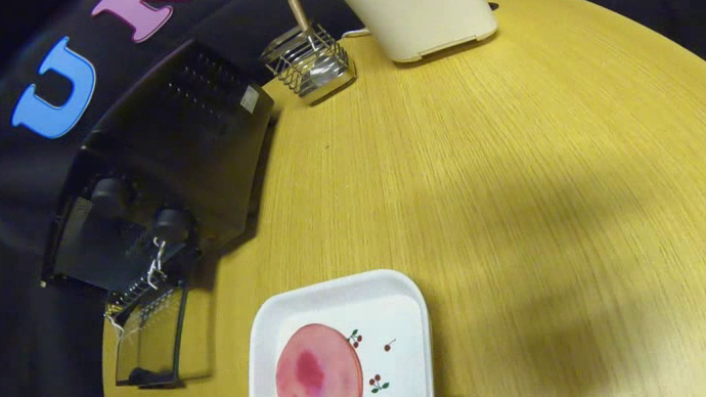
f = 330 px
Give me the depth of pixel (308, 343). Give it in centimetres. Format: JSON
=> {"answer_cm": 19.8}
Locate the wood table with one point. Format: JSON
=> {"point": [591, 202]}
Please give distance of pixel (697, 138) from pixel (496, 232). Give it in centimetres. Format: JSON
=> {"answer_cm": 16.3}
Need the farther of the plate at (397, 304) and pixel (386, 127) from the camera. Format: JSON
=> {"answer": "pixel (386, 127)"}
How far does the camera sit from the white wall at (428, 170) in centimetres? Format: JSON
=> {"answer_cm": null}
